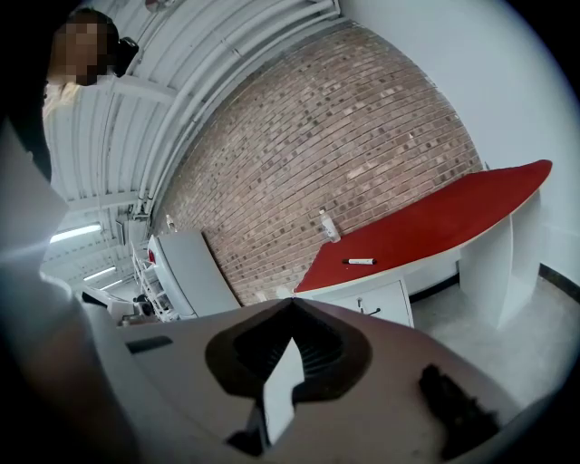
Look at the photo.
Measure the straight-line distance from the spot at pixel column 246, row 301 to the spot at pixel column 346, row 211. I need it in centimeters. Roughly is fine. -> My estimate is 153 centimeters.
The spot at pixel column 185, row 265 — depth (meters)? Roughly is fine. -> 1.19 meters, roughly.
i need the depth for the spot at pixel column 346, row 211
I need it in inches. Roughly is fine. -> Estimated at 36 inches.
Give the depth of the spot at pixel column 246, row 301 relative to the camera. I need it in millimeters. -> 1554 millimeters from the camera.
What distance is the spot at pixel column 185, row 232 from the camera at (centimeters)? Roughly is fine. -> The camera is 132 centimeters from the spot at pixel column 185, row 232.
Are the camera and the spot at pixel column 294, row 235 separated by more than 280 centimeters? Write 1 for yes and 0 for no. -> 0
